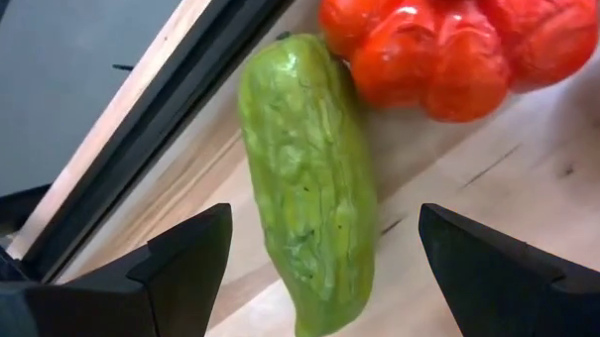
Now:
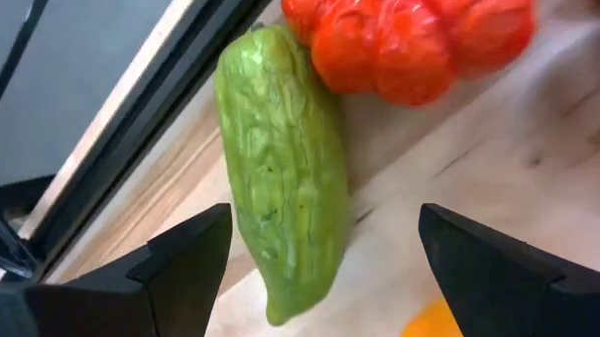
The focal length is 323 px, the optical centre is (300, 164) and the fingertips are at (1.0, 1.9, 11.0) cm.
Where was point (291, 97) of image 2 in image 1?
[327, 113]
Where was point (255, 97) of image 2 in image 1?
[289, 113]
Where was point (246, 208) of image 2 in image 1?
[277, 228]
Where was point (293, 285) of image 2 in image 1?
[329, 306]
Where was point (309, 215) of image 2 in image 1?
[348, 236]
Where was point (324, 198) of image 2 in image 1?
[363, 217]
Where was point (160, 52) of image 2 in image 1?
[170, 58]
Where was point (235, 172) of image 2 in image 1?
[263, 190]
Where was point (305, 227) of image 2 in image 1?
[344, 248]
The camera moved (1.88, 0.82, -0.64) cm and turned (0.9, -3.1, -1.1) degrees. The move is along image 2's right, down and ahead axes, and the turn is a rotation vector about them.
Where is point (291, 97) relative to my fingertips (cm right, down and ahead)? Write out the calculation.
Same point in image 1: (327, 113)
Lens distortion: small
Corrected for the turn = (327, 113) rotated by (-0.9, 3.1, 1.1) degrees = (346, 119)
Shift in x = 346 − 291 = 55 px
Pixels from centre = 346 − 300 = 46 px
Depth = (focal length × move right − pixels from centre × move ahead) / shift = (323 × 1.88 − 46 × (-0.64)) / 55 = (607.24 − (-29.44)) / 55 = 636.68 / 55 = 11.6 cm
Right of the camera = (x − centre x) × depth / focal length = (291 − 300) × 11.6 / 323 = -0.3 cm
Down from the camera = (y − centre y) × depth / focal length = (97 − 164) × 11.6 / 323 = -2.4 cm
From the fingertips = (right, down, depth) − fingertips = (-0.3, -2.4, 11.6) − (1.0, 1.9, 11.0) = (-1.3, -4.3, 0.6) cm
Between the fingers? no
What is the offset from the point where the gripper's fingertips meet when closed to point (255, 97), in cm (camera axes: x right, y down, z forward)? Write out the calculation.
Same point in image 1: (289, 113)
Lens distortion: small
Corrected for the turn = (289, 113) rotated by (-0.9, 3.1, 1.1) degrees = (307, 118)
Shift in x = 307 − 255 = 52 px
Pixels from centre = 307 − 300 = 7 px
Depth = (focal length × move right − pixels from centre × move ahead) / shift = (323 × 1.88 − 7 × (-0.64)) / 52 = (607.24 − (-4.48)) / 52 = 611.72 / 52 = 11.8 cm
Right of the camera = (x − centre x) × depth / focal length = (255 − 300) × 11.8 / 323 = -1.6 cm
Down from the camera = (y − centre y) × depth / focal length = (97 − 164) × 11.8 / 323 = -2.4 cm
From the fingertips = (right, down, depth) − fingertips = (-1.6, -2.4, 11.8) − (1.0, 1.9, 11.0) = (-2.6, -4.3, 0.8) cm
Between the fingers? no
